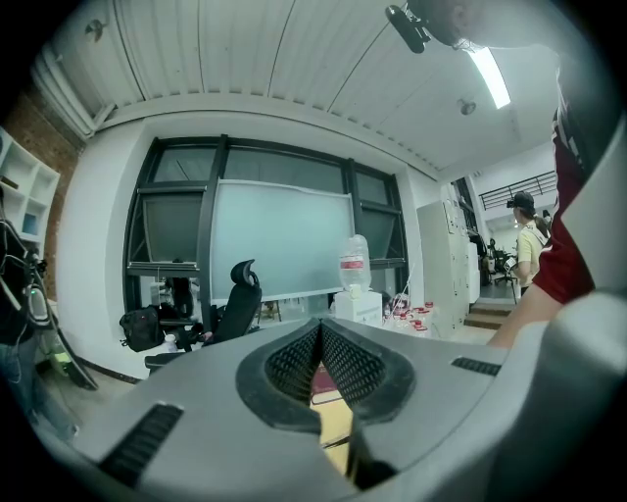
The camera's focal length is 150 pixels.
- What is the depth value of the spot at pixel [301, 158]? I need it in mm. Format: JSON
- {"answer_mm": 1808}
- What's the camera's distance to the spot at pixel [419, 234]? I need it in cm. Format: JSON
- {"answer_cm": 190.7}
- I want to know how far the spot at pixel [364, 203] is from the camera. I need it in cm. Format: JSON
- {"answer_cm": 189.1}
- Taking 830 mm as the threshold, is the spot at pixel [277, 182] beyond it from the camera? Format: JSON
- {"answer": true}
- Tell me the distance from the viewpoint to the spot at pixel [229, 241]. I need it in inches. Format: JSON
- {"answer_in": 52.3}
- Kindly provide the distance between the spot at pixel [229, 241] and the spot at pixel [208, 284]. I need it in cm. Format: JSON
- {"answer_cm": 45.4}
